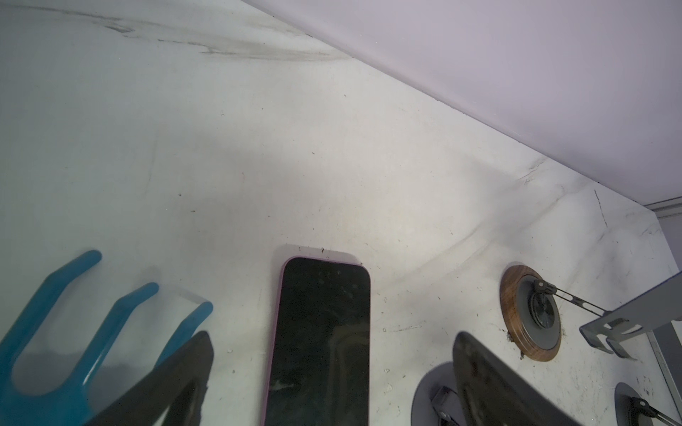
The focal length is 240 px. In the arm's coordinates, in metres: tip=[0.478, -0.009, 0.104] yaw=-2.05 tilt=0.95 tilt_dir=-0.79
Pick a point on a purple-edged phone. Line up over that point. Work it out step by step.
Purple-edged phone: at (318, 392)
Going straight down, the gripper lands at: (291, 336)
Offset right in the picture ≈ 0.021 m
Offset up in the picture ≈ -0.031 m
Picture right, in the arm's axes = (cos(yaw), sin(yaw)) = (cos(-2.05), sin(-2.05)) = (-0.461, -0.887)
Picture up, in the arm's axes = (-sin(yaw), cos(yaw)) = (0.887, -0.461)
Move = offset right * picture right + offset up * picture up = 0.021 * (-0.461, -0.887) + (-0.031) * (0.887, -0.461) = (-0.037, -0.004) m
Target = tip + move = (0.478, -0.009) + (-0.037, -0.004) = (0.441, -0.013) m
Length of the move = sqrt((-0.037)^2 + (-0.004)^2) = 0.037 m
Lined up before moving (within 0.02 m)? 0.037 >= 0.02, so no
